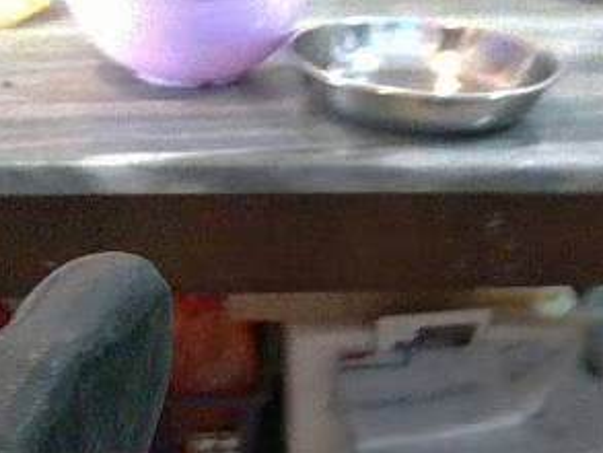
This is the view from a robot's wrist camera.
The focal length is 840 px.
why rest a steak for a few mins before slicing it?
so it keeps more of its juices

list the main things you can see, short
purple rounded object, shiny metal dish, gray tabletop, blurry items below it

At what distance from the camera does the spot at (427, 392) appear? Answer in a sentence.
The camera sees the spot at (427, 392) at a depth of 0.911 meters.

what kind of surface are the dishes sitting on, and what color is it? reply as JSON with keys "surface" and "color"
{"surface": "tabletop", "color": "gray"}

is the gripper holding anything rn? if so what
nothing visible in its grip

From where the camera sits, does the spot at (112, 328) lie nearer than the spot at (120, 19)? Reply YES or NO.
YES.

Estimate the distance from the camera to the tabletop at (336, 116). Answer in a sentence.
The z-distance from the camera to the tabletop at (336, 116) is 0.450 meters.

